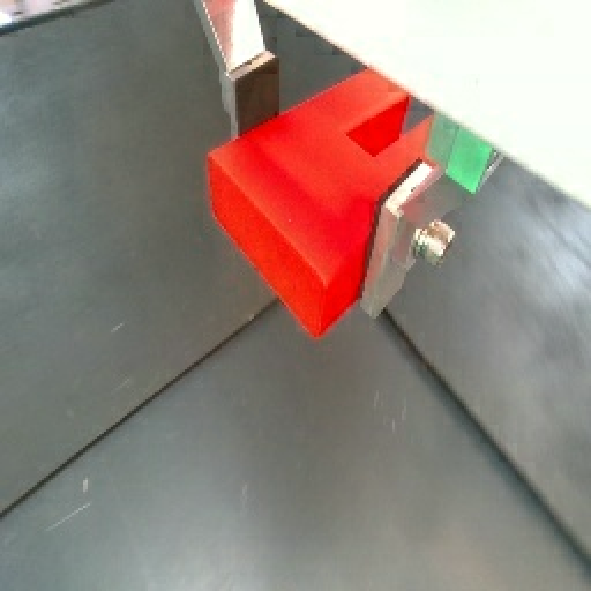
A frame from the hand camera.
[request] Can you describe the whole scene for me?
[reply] Metal gripper fingers reach down from the top of the view around a bright red notched piece. Below and around it are smooth, dark grey panels that meet at seams, with a few light scratches. A pale surface covers the upper right corner, with a small green part just beneath it.
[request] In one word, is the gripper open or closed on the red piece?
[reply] Closed
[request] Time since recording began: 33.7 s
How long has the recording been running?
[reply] 33.7 s
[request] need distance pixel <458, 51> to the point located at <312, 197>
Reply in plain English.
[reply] That's roughly 2.8 inches.
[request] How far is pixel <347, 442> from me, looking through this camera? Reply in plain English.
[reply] It's roughly 11.4 inches from the lens.
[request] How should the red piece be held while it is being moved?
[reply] Firmly, by its opposite sides.
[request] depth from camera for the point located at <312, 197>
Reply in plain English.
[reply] I'd say 5.3 inches.
